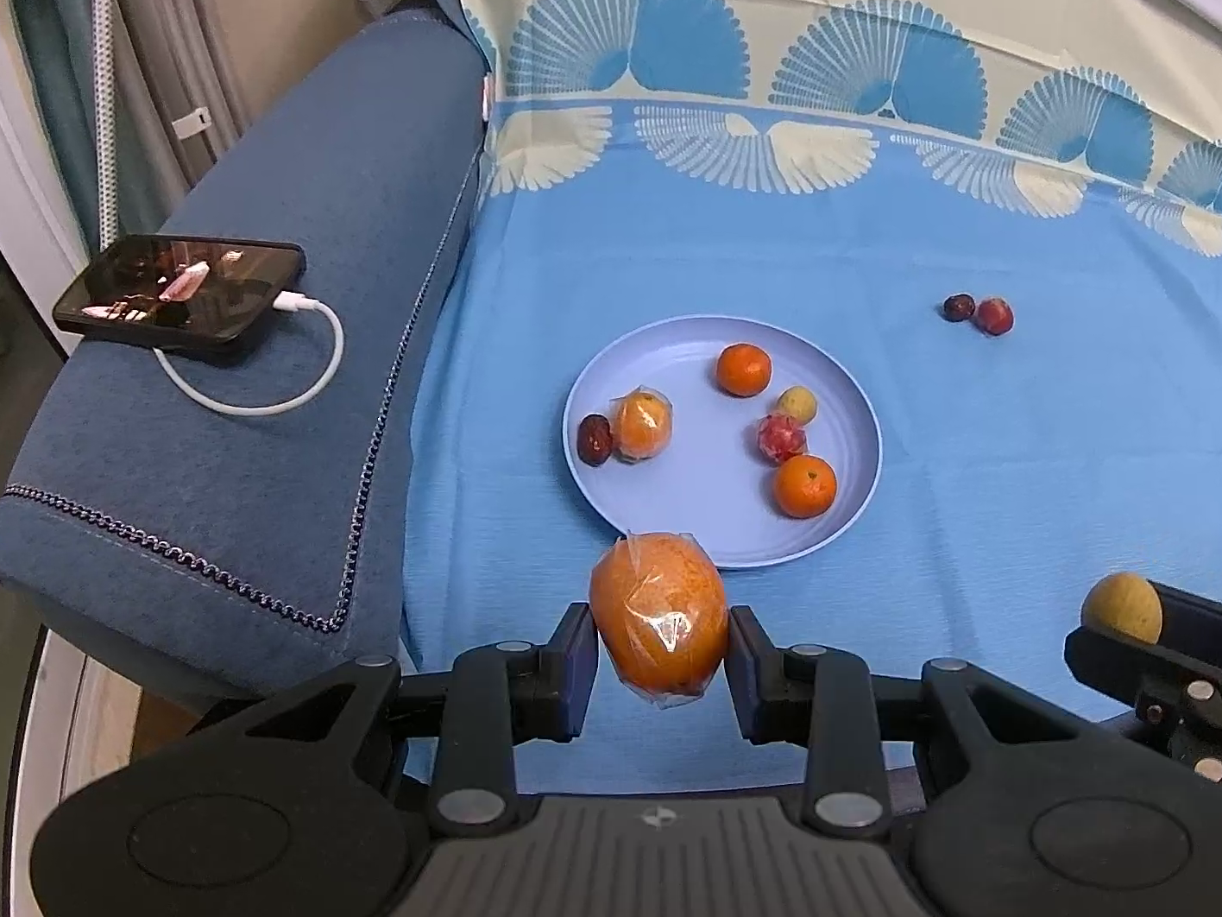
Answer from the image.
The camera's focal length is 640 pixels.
1. Subtracting the camera distance of the red fruit @ (780,434) from that of the phone @ (172,294), is the result positive or negative?
negative
2. If the box drawn around the phone @ (172,294) is expanded until it covers the orange @ (804,481) too, which vertical edge of the box stays where it was, the right or left one?
left
3. Suppose someone stood far beyond both objects, looking straight back toward the camera. Which would be farther from them, the orange @ (804,481) or the phone @ (172,294)?
the phone
4. Which side of the image centre has room free of the phone @ (172,294), left or right?
right
